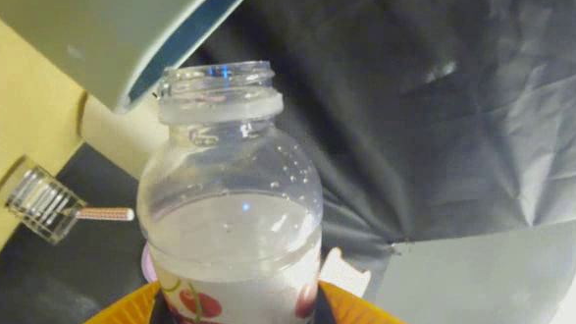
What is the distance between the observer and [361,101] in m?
0.98

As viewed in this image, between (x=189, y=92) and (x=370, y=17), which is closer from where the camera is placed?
(x=189, y=92)

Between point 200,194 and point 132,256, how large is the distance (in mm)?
816

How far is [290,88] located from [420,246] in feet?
4.01

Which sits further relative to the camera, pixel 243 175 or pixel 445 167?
pixel 445 167

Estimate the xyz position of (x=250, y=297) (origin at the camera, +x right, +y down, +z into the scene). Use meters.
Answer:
(-0.011, 0.049, 0.094)

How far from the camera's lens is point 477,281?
1.36 metres

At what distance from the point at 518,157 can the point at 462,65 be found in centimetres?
42.1

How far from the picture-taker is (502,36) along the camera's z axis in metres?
0.63

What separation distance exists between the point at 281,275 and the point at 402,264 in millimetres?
1761

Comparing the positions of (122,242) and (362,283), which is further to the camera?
(362,283)

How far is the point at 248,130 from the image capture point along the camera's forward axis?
0.314 feet

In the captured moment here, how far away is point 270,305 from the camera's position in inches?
3.85

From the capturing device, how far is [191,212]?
89 mm

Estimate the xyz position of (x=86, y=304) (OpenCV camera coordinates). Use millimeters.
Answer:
(-489, 419, 614)

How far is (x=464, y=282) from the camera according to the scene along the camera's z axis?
142.0 centimetres

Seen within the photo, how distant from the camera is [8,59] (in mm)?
188
